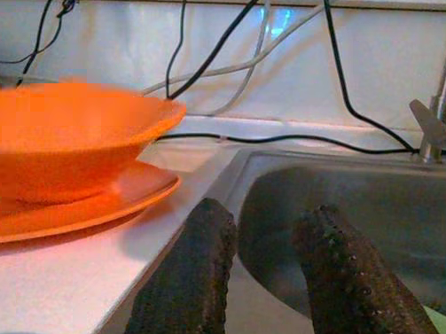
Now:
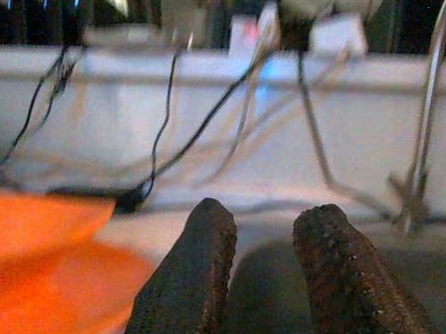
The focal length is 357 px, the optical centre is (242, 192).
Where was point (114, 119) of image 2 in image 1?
[126, 42]
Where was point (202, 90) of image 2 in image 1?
[218, 9]
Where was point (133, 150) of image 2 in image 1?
[146, 76]
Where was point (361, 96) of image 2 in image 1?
[387, 16]
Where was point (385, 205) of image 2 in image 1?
[406, 135]
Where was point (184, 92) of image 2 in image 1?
[199, 11]
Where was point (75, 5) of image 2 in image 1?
out of view
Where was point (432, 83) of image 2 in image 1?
out of view
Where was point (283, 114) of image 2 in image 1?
[303, 37]
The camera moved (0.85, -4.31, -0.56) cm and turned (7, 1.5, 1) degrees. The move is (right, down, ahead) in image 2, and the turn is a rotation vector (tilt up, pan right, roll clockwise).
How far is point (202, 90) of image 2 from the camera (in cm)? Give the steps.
In image 1: (218, 9)
Lens distortion: small
Corrected for the turn = (218, 9) rotated by (-7, -1.5, -1) degrees = (207, 61)
Parallax in y = 61 - 90 = -29 px
Pixels from centre = 61 - 192 = -131 px
Depth = (focal length · move down - pixels from centre · move ahead) / parallax = (357 · (-4.31) - (-131) · (-0.56)) / (-29) = (-1538.67 - 73.36) / (-29) = -1612.03 / (-29) = 55.6 cm
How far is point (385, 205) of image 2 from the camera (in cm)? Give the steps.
In image 1: (406, 135)
Lens distortion: small
Corrected for the turn = (406, 135) rotated by (-7, -1.5, -1) degrees = (392, 177)
Parallax in y = 177 - 205 = -28 px
Pixels from centre = 177 - 192 = -15 px
Depth = (focal length · move down - pixels from centre · move ahead) / parallax = (357 · (-4.31) - (-15) · (-0.56)) / (-28) = (-1538.67 - 8.4) / (-28) = -1547.07 / (-28) = 55.3 cm
